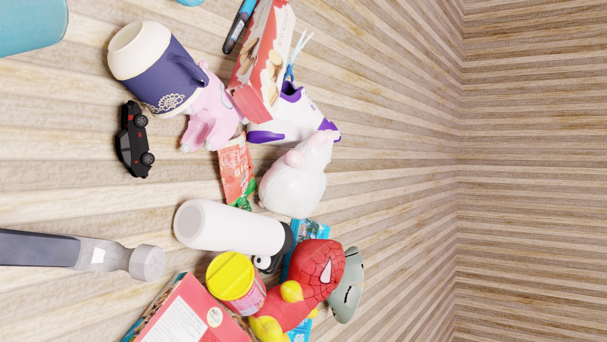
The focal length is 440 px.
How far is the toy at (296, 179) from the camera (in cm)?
74.5
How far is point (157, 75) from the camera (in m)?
0.455
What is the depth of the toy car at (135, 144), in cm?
50.9
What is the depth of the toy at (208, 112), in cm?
61.3
